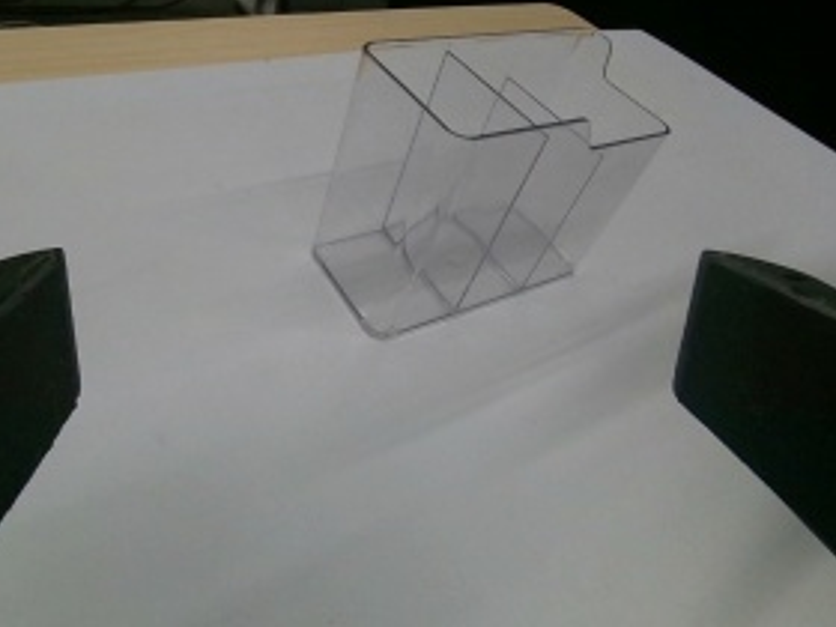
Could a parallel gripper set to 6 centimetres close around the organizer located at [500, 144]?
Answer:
nope
